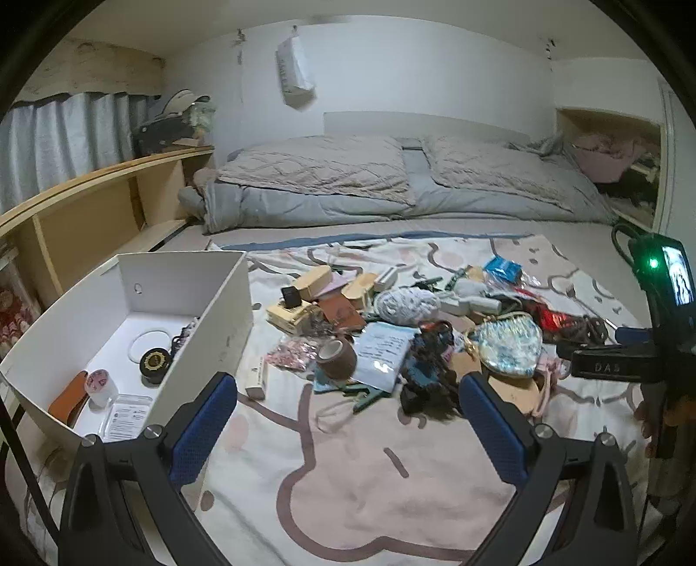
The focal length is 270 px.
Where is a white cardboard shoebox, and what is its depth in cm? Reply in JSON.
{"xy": [131, 295], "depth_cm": 36.2}
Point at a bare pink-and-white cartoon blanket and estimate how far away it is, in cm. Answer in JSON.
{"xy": [308, 482], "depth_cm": 18.6}
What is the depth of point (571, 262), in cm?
52.1
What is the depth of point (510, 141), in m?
1.052
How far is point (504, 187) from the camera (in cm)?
83.3
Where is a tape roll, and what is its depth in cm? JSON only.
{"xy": [337, 358], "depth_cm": 27.0}
